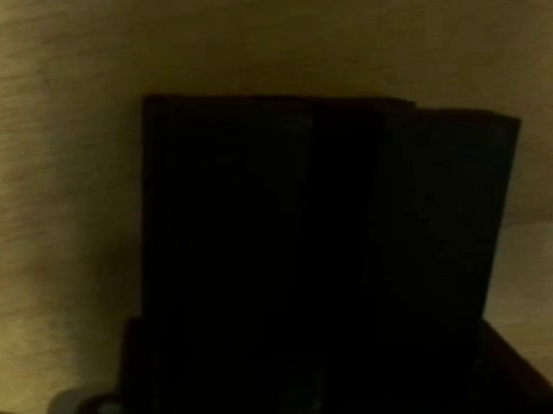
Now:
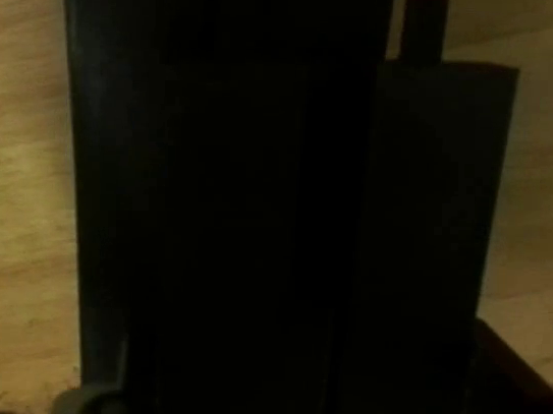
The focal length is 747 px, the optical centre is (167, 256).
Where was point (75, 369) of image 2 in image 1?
out of view
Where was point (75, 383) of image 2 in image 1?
out of view
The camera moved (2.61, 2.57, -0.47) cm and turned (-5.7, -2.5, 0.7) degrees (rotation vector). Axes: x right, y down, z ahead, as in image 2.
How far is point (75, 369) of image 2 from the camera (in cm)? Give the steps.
Same point in image 1: out of view, so can't triangulate
Depth ≈ 23.8 cm
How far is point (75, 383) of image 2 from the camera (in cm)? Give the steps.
Same point in image 1: out of view, so can't triangulate
Depth ≈ 24.0 cm
